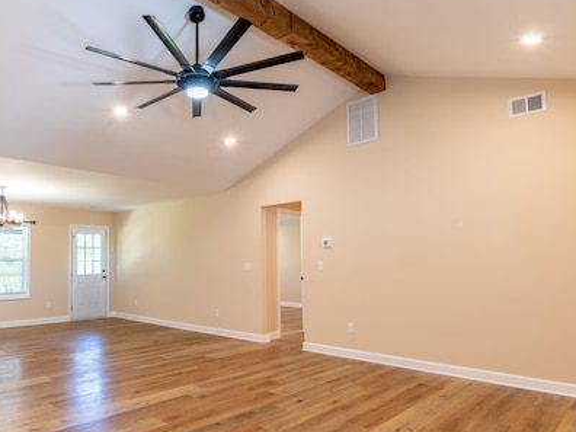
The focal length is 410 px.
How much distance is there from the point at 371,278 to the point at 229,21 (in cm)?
335

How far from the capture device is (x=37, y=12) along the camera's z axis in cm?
292

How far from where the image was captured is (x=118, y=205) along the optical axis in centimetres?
831

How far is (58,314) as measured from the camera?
8.10m

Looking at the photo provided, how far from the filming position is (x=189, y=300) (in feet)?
24.1

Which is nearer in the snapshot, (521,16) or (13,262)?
(521,16)

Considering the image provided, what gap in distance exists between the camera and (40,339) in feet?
20.2

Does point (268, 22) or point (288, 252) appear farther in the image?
point (288, 252)

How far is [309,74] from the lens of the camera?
4.85 m

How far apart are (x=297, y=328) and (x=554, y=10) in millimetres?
5890

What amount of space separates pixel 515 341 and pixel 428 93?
9.21 ft

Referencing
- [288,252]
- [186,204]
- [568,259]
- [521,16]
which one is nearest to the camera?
[521,16]

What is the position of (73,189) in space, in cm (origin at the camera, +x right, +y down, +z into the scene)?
(-358, -43, 642)

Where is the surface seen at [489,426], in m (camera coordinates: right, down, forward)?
(1.50, 1.61, 3.26)

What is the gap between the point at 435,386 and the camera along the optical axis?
4.24 meters

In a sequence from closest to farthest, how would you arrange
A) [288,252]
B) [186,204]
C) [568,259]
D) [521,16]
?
[521,16] → [568,259] → [186,204] → [288,252]

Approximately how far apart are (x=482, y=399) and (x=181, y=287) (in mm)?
5247

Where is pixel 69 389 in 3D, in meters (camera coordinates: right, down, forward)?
(-2.18, 1.73, 3.72)

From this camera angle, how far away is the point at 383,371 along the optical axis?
474cm

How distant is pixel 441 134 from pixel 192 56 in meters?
2.87

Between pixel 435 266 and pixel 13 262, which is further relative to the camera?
pixel 13 262

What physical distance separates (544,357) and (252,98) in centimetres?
394

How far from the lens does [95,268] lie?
8.90 m
